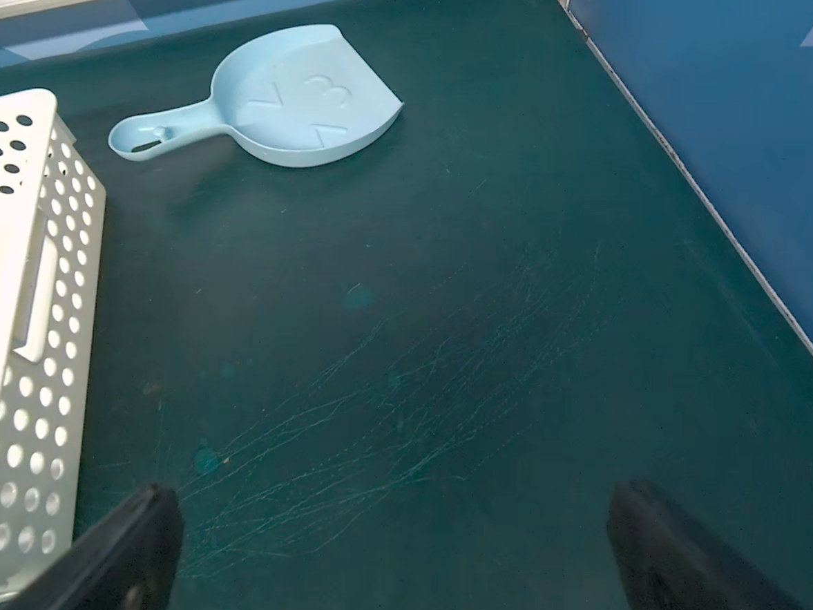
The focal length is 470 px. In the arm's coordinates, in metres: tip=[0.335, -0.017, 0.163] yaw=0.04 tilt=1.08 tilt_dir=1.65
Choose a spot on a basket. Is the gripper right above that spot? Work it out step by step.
Basket: pixel (31, 436)
Going straight down, the gripper lands at: (417, 574)
Offset right in the image ≈ -0.177 m
Offset up in the image ≈ 0.047 m
Image right, in the arm's axes = (cos(yaw), sin(yaw)) = (cos(0.04), sin(0.04)) = (0.999, 0.040)
Image up, in the arm's axes = (-sin(yaw), cos(yaw)) = (-0.040, 0.999)
Move = offset right × image right + offset up × image up = -0.177 × (0.999, 0.040) + 0.047 × (-0.040, 0.999) = (-0.179, 0.040) m
New position = tip + move = (0.335, -0.017) + (-0.179, 0.040) = (0.156, 0.023) m
Length of the move = √((-0.179)² + 0.040²) = 0.183 m
Lined up (within 0.02 m)? 0.183 ≥ 0.02, so no
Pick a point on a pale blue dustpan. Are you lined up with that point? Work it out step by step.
Pale blue dustpan: pixel (304, 105)
Going straight down, the gripper lands at: (417, 574)
Offset right in the image ≈ -0.082 m
Offset up in the image ≈ 0.301 m
Image right, in the arm's axes = (cos(yaw), sin(yaw)) = (cos(0.04), sin(0.04)) = (0.999, 0.040)
Image up, in the arm's axes = (-sin(yaw), cos(yaw)) = (-0.040, 0.999)
Move = offset right × image right + offset up × image up = -0.082 × (0.999, 0.040) + 0.301 × (-0.040, 0.999) = (-0.094, 0.297) m
New position = tip + move = (0.335, -0.017) + (-0.094, 0.297) = (0.241, 0.280) m
Length of the move = √((-0.094)² + 0.297²) = 0.312 m
Lined up (within 0.02 m)? 0.312 ≥ 0.02, so no
